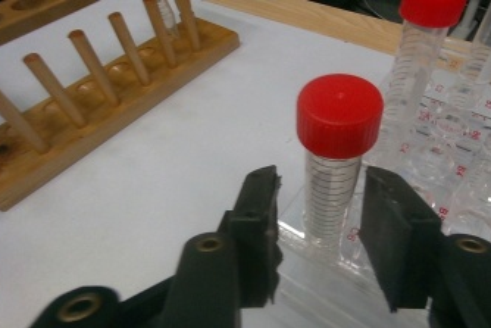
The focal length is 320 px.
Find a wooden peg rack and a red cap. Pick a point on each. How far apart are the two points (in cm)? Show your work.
Wooden peg rack: at (47, 136), depth ≈ 23.5 cm
Red cap: at (340, 99), depth ≈ 7.5 cm
Gap across the image ≈ 19.1 cm
Depth gap = 23.5 - 7.5 = 16.0 cm
Straight-line distance = sqrt(gap across the image^2 + depth gap^2) = sqrt(19.1^2 + 16.0^2) = 24.9 cm
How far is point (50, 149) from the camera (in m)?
0.23
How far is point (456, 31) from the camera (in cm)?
137.4
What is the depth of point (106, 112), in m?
0.25
